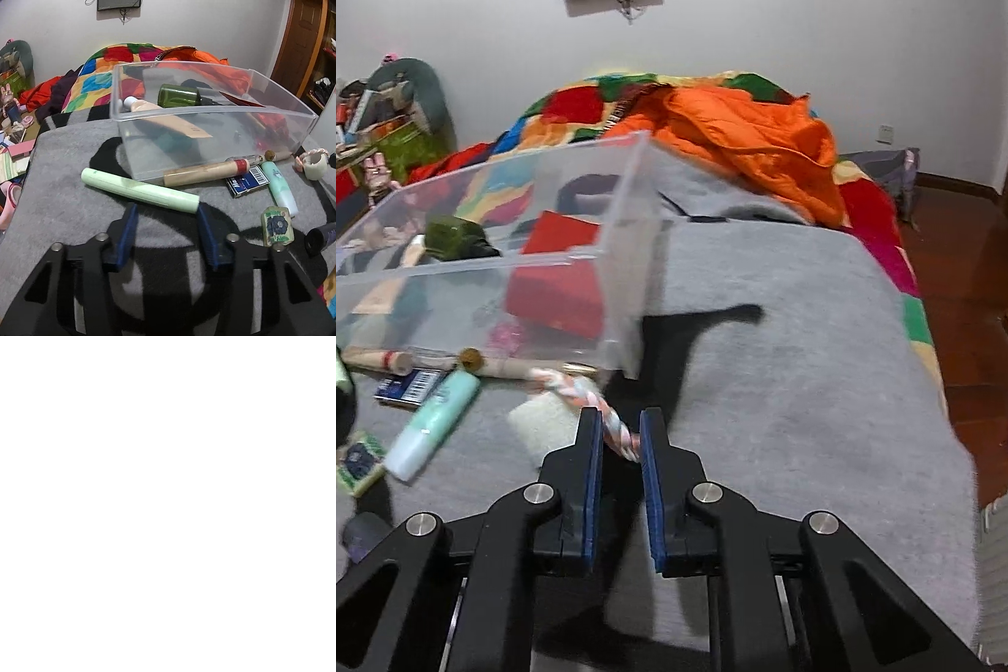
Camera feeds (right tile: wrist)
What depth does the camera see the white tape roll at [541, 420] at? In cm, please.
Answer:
13.8 cm
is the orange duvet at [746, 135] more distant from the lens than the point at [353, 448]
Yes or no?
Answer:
Yes
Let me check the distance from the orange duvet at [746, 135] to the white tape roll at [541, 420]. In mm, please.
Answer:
442 mm
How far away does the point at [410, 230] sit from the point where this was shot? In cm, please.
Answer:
30.4 cm
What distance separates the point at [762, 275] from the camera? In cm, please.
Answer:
22.9 cm
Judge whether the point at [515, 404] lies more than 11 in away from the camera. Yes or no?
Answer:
No
